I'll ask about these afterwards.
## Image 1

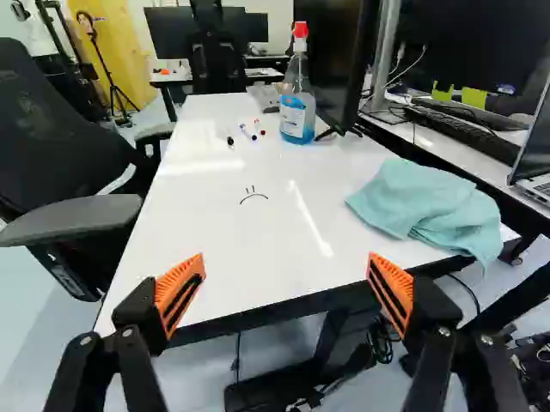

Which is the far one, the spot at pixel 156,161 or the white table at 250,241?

the spot at pixel 156,161

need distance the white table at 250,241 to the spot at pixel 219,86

roughly 143.6 cm

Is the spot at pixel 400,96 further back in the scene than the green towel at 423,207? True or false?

true

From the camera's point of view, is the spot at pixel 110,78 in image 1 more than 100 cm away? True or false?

true

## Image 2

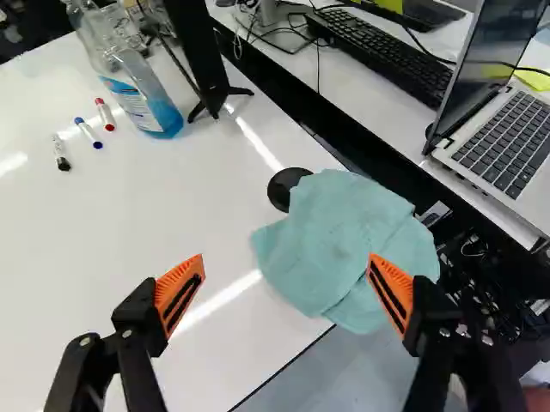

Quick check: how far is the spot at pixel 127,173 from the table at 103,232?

roughly 11.7 cm

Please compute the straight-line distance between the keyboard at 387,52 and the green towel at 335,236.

roughly 46.1 cm

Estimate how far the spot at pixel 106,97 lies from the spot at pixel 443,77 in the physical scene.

roughly 75.1 cm

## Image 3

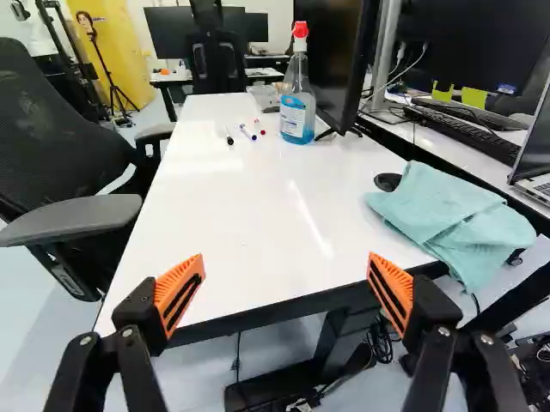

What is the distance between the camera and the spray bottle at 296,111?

roughly 53.8 cm

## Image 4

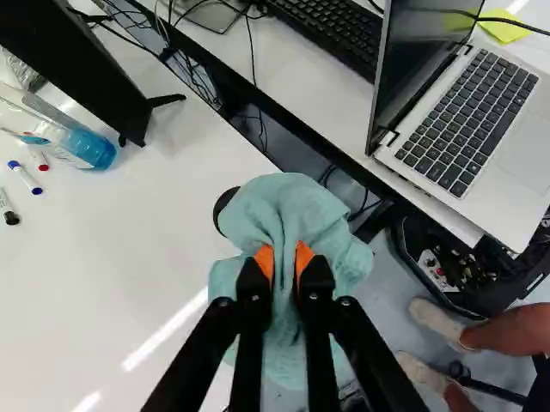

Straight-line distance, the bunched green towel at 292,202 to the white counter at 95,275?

roughly 37.0 cm

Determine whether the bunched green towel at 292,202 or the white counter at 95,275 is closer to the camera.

the bunched green towel

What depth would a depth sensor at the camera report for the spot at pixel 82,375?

roughly 29.1 cm

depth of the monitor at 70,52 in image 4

roughly 21.5 cm

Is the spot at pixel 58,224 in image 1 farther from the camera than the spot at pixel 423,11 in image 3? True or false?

false

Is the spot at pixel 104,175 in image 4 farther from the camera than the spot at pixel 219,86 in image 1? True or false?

false

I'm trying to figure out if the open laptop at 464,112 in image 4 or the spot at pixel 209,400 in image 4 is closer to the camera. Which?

the spot at pixel 209,400 in image 4

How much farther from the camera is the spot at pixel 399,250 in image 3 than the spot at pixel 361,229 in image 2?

4.5 cm

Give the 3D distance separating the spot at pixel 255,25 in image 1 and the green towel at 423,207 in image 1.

roughly 466.7 cm

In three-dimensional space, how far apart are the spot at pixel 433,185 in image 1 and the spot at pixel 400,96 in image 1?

roughly 97.3 cm

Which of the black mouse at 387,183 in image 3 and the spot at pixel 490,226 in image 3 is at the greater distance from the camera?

the black mouse at 387,183 in image 3

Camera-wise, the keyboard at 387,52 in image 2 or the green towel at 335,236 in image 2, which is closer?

the green towel

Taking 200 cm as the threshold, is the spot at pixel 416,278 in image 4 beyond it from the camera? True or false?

false

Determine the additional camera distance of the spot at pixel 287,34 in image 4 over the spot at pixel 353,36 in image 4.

roughly 5.5 cm

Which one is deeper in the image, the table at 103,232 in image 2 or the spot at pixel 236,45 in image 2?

the spot at pixel 236,45 in image 2

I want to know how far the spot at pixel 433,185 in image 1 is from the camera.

roughly 33.0 cm

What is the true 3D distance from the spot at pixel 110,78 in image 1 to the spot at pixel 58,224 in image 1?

roughly 418.1 cm

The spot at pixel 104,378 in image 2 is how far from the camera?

roughly 10.3 cm

